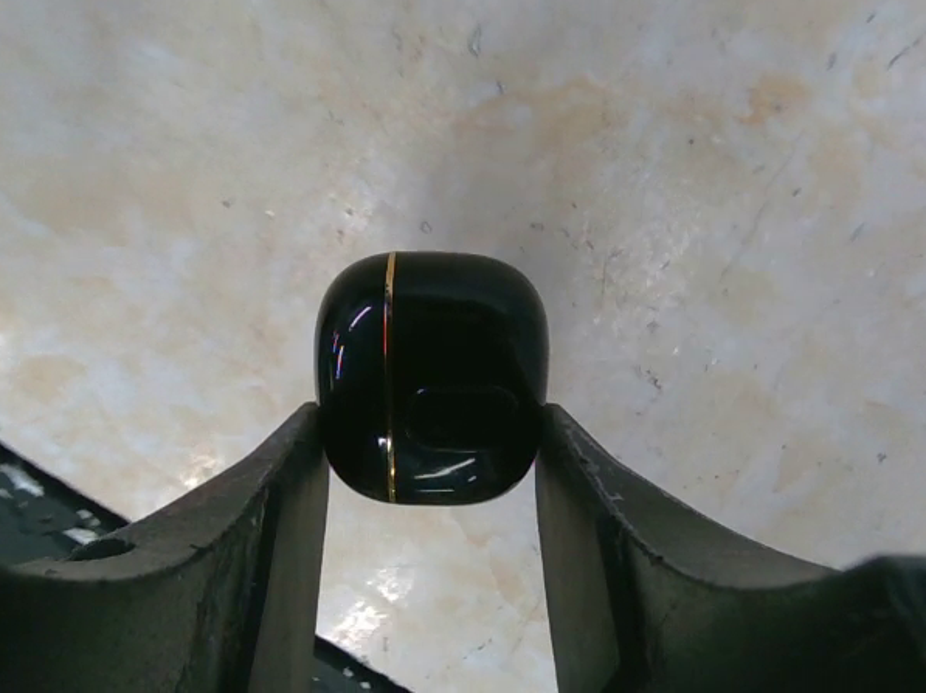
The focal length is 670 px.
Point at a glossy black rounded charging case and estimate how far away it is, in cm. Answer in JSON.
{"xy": [433, 344], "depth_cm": 11.9}
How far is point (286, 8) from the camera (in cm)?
16.1
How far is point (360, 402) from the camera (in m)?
0.122
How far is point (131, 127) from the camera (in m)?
0.173
